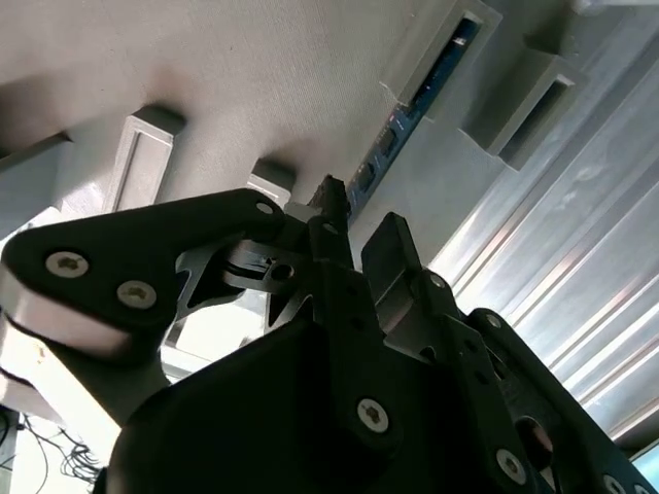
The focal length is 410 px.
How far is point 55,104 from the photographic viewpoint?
0.498ft

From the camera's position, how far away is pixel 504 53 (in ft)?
0.462

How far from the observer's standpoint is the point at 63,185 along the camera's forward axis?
168 millimetres

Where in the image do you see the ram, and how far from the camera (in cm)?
[396,134], 13.6 cm

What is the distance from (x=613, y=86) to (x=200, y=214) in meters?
0.156

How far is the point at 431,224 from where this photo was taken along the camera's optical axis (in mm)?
177

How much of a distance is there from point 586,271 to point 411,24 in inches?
5.61

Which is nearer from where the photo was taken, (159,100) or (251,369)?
(251,369)

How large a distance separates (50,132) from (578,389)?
11.73 inches

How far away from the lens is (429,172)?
16.5 cm

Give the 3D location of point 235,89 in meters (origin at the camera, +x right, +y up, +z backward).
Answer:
(-0.034, 0.056, -0.148)

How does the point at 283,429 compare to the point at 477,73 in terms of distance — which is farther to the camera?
the point at 477,73

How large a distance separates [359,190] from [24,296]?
109 mm

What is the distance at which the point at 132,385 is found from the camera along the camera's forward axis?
0.068 meters

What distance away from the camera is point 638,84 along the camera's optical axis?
0.494 ft

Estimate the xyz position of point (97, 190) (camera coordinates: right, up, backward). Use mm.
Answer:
(-97, 22, -170)

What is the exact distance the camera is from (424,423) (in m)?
0.076
